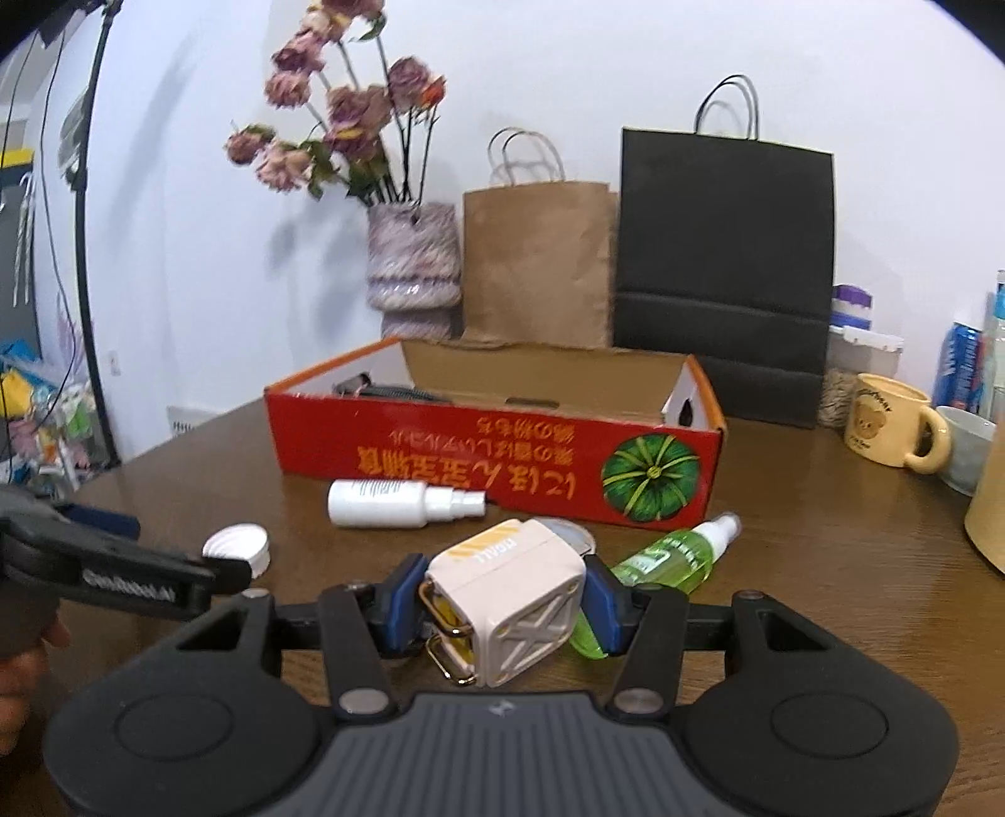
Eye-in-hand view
(1) When the cream cube-shaped charger is pulled away from the green bottle at [678, 560], which side of the cream cube-shaped charger goes last, left or right?
Solution: right
(2) Suppose a coordinate system puts the green bottle at [678, 560] at a higher x than the cream cube-shaped charger. Toward which image side, right or left, does x increase?
Solution: right
(3) If a torch held at the camera lights two identical objects, which ends up lit more weakly, the green bottle at [678, 560] or the cream cube-shaped charger?
Solution: the green bottle
(4) If the rule is 'grab the cream cube-shaped charger unless it is closer to the camera than the green bottle at [678, 560]', should the cream cube-shaped charger be grabbed?
Solution: no
